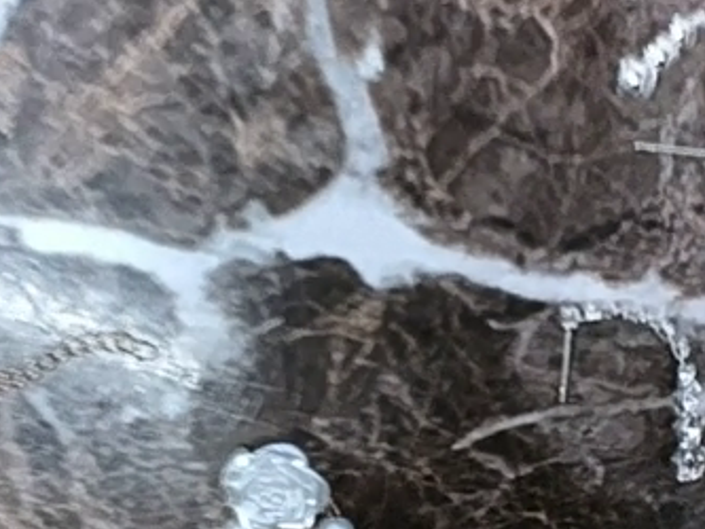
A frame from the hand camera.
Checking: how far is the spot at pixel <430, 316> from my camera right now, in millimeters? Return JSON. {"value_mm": 101}
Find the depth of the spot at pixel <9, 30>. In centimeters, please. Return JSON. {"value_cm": 10.0}
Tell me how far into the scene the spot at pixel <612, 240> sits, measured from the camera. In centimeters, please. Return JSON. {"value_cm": 9.8}
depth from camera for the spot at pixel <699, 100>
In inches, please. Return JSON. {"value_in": 3.7}
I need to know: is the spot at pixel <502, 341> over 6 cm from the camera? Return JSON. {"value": true}
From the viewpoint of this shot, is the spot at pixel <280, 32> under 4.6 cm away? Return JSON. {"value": false}
